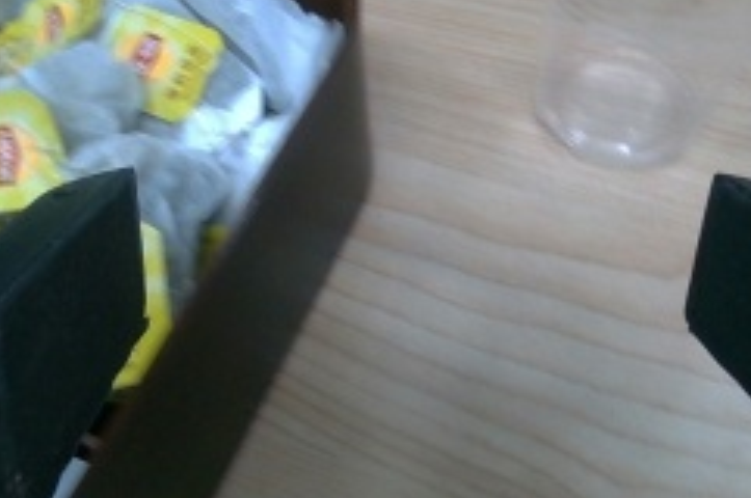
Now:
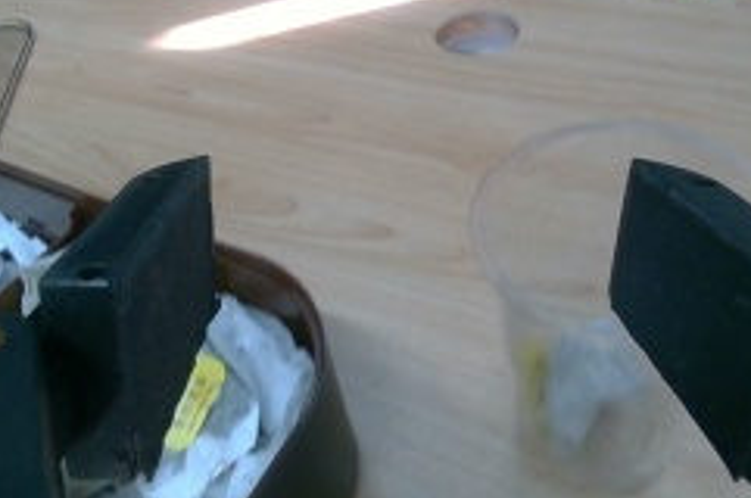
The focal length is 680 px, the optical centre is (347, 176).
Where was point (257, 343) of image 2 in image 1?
[261, 10]
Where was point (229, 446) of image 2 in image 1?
[230, 120]
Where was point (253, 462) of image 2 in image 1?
[273, 128]
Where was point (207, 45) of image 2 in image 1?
out of view
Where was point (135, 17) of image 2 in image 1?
out of view
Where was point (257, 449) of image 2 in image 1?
[272, 117]
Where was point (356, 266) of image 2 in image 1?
out of view
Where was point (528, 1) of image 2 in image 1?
out of view
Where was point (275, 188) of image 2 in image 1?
out of view
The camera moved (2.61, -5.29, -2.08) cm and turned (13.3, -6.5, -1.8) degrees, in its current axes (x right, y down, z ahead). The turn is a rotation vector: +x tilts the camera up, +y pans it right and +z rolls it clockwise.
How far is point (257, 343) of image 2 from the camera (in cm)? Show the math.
Match in image 1: (261, 10)
Lens distortion: small
Without the rotation = (261, 10) rotated by (-13.3, 6.5, 1.8) degrees = (343, 170)
Shift in y = 170 - 343 = -173 px
Pixels from centre = 170 - 176 = -6 px
Depth = (focal length · move down - pixels from centre · move ahead) / shift = (680 · (-5.29) - (-6) · (-2.08)) / (-173) = (-3597.2 - 12.48) / (-173) = -3609.68 / (-173) = 20.9 cm
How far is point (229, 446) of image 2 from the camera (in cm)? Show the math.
Match in image 1: (230, 120)
Lens distortion: small
Without the rotation = (230, 120) rotated by (-13.3, 6.5, 1.8) degrees = (307, 276)
Shift in y = 276 - 446 = -170 px
Pixels from centre = 276 - 176 = 100 px
Depth = (focal length · move down - pixels from centre · move ahead) / shift = (680 · (-5.29) - 100 · (-2.08)) / (-170) = (-3597.2 - (-208)) / (-170) = -3389.2 / (-170) = 19.9 cm
